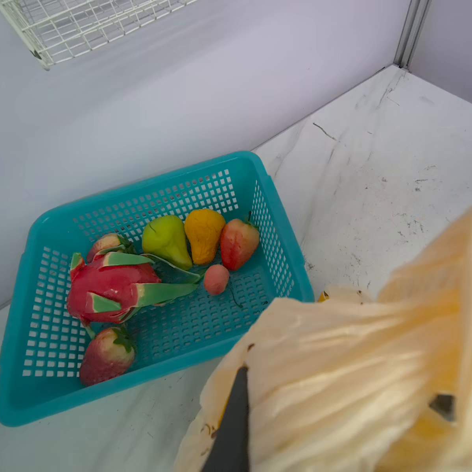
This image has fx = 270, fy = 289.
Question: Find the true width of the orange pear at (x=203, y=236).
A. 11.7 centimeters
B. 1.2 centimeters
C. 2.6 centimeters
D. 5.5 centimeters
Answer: D

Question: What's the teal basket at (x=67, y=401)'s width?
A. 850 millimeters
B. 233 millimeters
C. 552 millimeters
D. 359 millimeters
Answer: D

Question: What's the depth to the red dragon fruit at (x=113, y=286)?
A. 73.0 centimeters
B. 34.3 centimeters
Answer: B

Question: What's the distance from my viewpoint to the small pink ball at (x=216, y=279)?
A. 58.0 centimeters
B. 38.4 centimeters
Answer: B

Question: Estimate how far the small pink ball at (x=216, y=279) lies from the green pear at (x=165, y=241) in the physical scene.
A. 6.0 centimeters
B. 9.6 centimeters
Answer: B

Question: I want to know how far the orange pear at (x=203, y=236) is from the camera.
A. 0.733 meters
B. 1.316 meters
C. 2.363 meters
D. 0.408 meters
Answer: D

